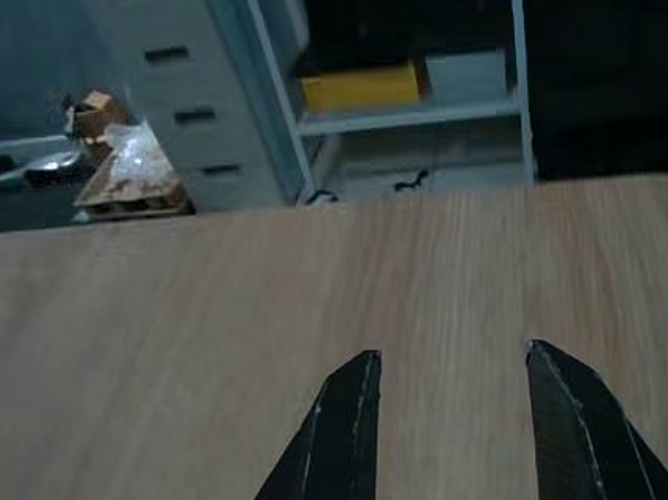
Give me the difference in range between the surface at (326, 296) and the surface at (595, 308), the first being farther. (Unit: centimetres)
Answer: Around 4.6 centimetres.
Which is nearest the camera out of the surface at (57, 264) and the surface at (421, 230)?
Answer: The surface at (421, 230).
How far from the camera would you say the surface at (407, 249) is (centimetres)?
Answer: Around 30.7 centimetres.
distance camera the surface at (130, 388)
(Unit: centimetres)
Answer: Around 29.4 centimetres.
